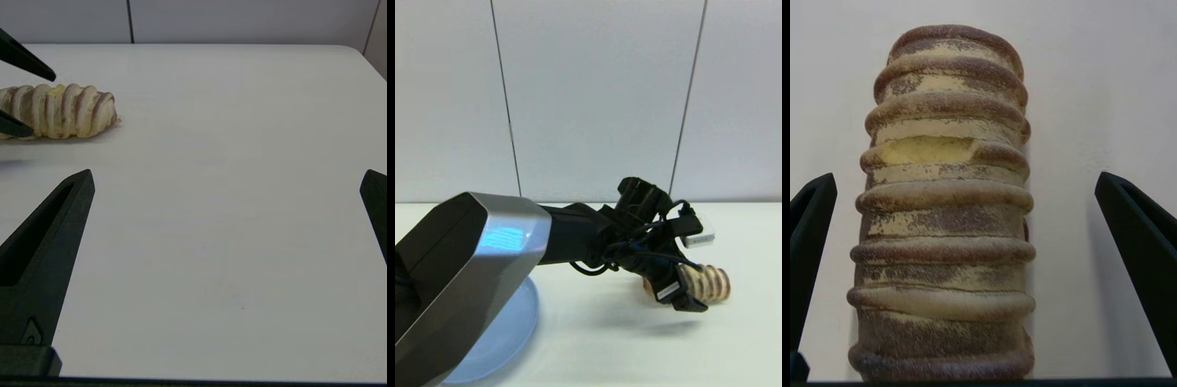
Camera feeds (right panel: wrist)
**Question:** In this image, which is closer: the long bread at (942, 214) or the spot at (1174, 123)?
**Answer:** The long bread at (942, 214)

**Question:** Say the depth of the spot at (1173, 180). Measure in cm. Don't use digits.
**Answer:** Seventeen centimetres

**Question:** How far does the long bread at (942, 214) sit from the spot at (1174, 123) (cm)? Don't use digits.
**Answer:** Thirteen centimetres

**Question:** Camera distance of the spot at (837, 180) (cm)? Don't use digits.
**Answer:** Seventeen centimetres

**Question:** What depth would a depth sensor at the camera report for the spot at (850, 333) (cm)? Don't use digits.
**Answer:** Fifteen centimetres

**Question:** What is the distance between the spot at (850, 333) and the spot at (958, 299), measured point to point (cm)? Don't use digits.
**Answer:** Nine centimetres

